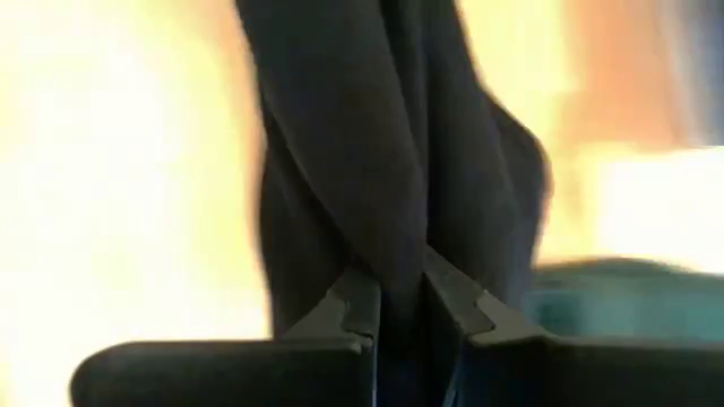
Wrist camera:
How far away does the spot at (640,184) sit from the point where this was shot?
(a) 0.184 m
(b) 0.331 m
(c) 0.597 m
b
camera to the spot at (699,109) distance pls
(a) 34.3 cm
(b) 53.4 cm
a
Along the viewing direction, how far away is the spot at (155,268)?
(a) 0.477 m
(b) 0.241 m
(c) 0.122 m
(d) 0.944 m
b
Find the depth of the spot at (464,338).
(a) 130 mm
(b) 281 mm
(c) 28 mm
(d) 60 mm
d
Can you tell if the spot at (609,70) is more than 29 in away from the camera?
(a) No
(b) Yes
a
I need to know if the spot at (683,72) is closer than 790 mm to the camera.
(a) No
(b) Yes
b
